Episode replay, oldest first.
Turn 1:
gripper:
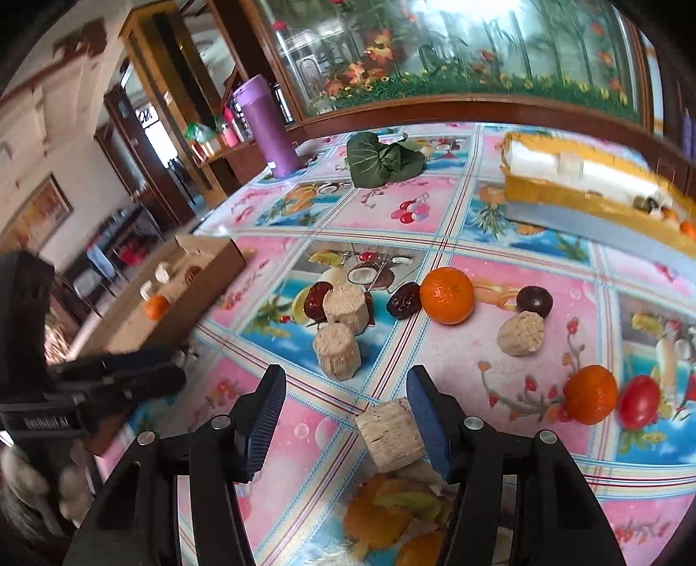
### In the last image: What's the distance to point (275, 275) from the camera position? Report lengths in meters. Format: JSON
{"estimate_m": 0.261}

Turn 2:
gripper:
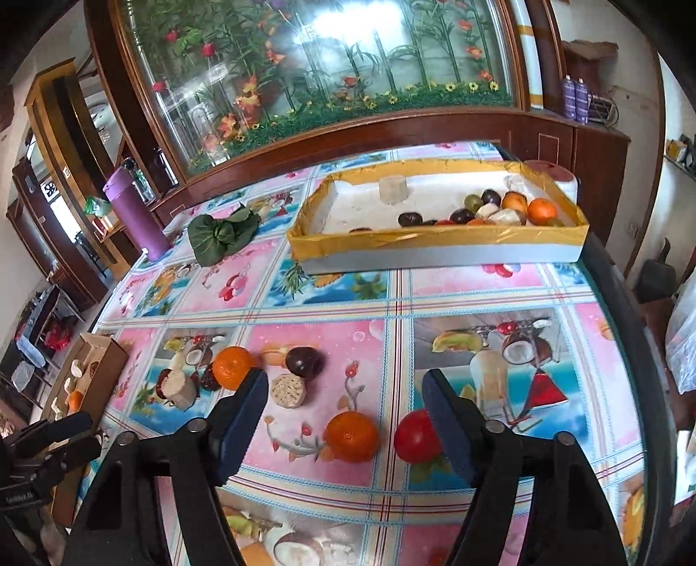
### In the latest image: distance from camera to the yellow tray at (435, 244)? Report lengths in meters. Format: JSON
{"estimate_m": 0.209}

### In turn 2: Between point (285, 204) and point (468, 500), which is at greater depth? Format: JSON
{"estimate": "point (285, 204)"}

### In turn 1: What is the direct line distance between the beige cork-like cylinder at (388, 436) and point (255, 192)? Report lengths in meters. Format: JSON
{"estimate_m": 0.506}

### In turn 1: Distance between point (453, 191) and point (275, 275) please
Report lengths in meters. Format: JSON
{"estimate_m": 0.214}

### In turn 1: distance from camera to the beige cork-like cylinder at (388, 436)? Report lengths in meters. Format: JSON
{"estimate_m": 0.115}

